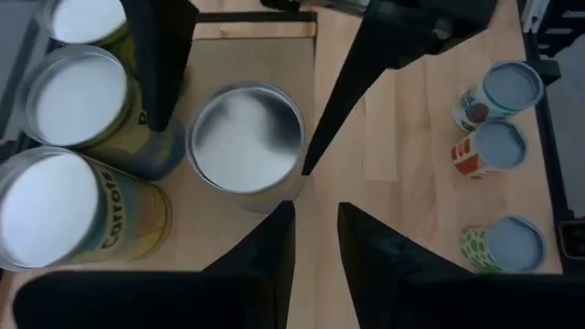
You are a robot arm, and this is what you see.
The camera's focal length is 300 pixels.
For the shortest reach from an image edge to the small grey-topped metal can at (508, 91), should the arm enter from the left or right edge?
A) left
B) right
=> B)
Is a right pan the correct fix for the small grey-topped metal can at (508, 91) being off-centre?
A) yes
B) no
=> A)
